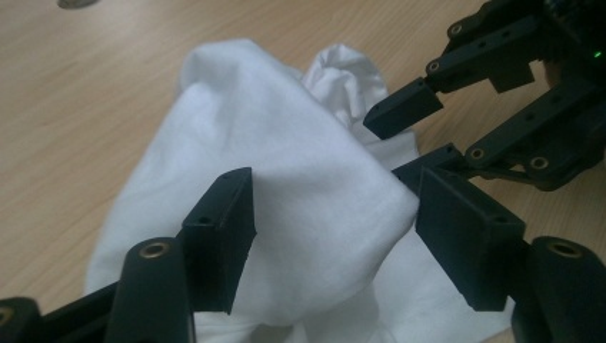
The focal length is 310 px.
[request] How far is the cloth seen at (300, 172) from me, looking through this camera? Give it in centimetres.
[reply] 9.3 cm.
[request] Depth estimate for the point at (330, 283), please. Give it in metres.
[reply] 0.109 m.
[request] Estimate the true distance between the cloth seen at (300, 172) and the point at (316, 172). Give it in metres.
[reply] 0.005 m.
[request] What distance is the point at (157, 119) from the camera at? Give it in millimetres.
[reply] 231 mm.
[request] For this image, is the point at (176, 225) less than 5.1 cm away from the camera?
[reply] No.
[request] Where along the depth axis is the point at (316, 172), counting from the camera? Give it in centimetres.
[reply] 9.3 cm.
